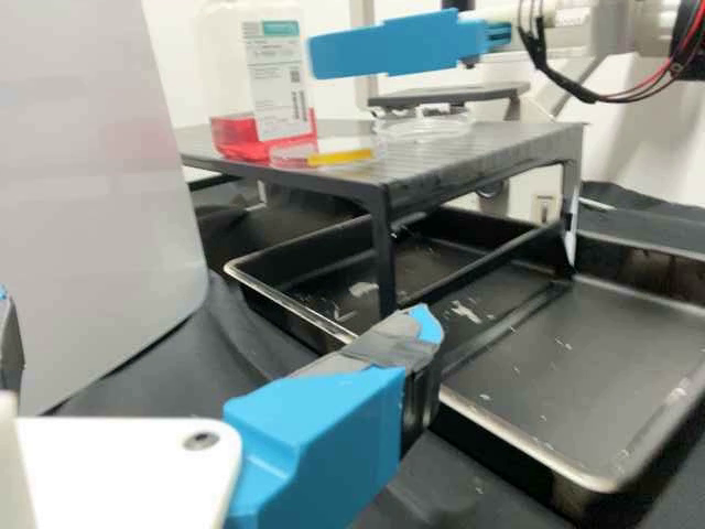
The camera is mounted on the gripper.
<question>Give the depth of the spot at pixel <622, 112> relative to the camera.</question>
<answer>67.9 cm</answer>
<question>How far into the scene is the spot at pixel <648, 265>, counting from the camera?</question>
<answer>43.4 cm</answer>
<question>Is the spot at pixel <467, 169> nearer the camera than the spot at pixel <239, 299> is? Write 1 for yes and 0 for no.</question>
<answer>1</answer>
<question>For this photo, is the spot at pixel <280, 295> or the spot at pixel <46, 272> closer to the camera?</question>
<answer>the spot at pixel <46, 272></answer>
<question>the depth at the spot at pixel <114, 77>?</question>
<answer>38.2 cm</answer>
